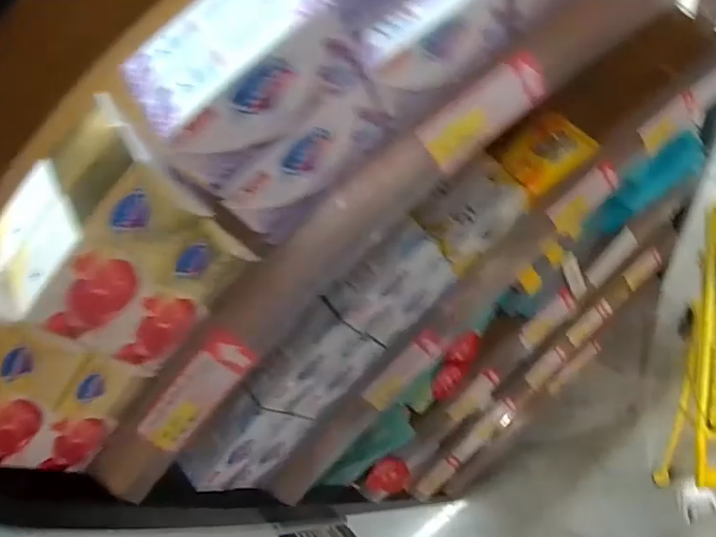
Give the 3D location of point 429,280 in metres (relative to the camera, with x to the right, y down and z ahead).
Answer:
(0.064, 0.011, 0.514)

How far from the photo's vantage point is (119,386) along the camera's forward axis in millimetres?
335

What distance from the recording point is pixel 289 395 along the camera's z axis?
481 millimetres

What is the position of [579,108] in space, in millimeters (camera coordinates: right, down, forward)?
(227, -177, 575)

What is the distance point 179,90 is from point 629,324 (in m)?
1.311

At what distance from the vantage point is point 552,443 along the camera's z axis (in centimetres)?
128.3

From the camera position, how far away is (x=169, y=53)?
270mm

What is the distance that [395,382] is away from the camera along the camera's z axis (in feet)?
1.909

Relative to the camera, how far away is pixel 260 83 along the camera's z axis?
25.9cm

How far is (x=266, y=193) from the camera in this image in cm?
31.5

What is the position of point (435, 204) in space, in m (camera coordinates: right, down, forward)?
(0.071, -0.060, 0.542)

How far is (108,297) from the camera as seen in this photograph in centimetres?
28.4

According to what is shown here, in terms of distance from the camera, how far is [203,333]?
353 millimetres
